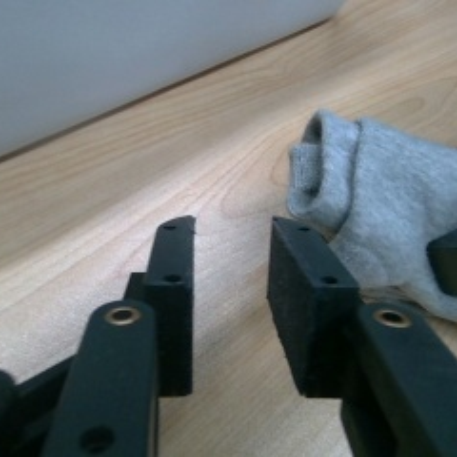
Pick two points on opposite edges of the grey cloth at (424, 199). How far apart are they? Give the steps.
Actual size ≈ 4.3 cm
Opposite edges: (392, 286), (444, 147)
Size in pixels = √((444 − 392)² + (286 − 147)²) = 148 px
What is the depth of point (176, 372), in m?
0.076
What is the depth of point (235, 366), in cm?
11.9
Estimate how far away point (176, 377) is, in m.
0.077
